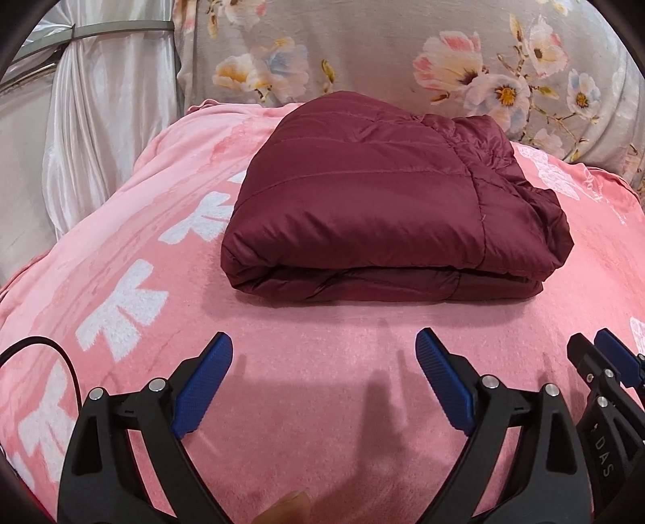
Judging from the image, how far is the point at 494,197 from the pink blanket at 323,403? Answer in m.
0.159 m
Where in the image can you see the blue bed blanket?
I can't find the blue bed blanket in this picture.
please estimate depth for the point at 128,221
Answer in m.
0.293 m
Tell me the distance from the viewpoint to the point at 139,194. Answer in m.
0.356 m
